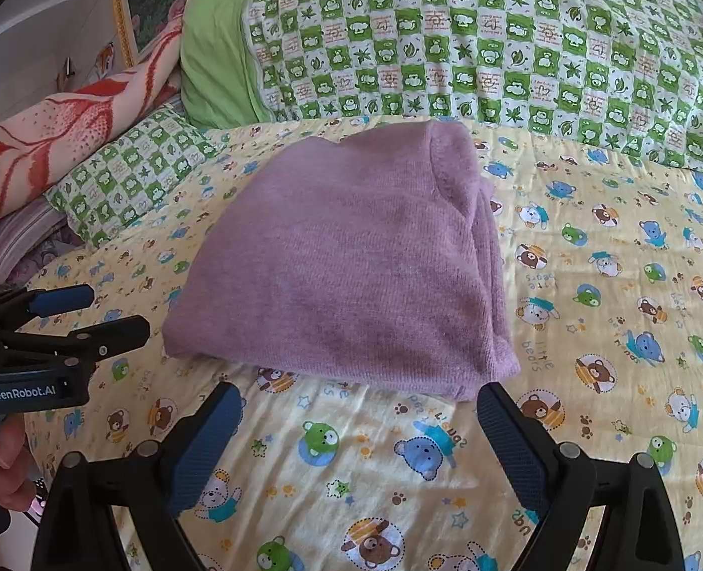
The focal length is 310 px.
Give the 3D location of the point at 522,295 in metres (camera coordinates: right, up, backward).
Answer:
(0.137, -0.007, -0.221)

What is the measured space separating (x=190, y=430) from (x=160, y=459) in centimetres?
1.5

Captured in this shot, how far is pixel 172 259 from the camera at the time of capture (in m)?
0.343

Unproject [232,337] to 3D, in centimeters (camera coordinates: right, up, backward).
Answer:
(-6.9, -3.0, -16.8)

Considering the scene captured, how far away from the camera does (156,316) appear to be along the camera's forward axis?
26.9 centimetres

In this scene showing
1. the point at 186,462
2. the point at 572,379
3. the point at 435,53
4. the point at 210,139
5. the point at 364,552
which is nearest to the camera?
the point at 186,462

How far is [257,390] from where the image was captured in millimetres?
190

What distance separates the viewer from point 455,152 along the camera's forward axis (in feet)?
0.755

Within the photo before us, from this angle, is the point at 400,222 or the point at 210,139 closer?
the point at 400,222

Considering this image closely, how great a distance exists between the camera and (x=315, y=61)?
0.418 metres

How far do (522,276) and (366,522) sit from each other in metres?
0.218

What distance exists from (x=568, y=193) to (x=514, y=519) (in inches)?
12.38

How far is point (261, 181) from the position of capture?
263mm

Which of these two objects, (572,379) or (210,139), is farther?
(210,139)

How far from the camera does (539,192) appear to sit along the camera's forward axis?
0.923ft

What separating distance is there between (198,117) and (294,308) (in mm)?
687

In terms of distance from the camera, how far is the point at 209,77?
1.682 ft

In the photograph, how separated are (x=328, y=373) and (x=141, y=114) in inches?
26.99

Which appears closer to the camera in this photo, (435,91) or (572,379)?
(572,379)

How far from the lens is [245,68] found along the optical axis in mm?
477

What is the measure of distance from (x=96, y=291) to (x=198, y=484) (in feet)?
1.393

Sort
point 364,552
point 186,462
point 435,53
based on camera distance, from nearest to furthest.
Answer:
point 186,462
point 364,552
point 435,53

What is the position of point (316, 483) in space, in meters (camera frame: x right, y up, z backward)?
(-0.020, -0.106, -0.142)
